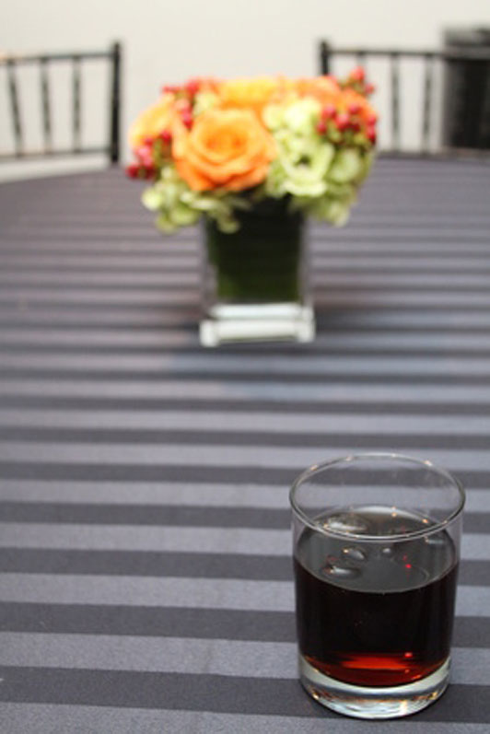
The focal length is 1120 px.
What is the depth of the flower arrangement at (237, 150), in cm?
115.1
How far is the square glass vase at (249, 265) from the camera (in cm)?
121.9
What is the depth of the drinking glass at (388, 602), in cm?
60.4
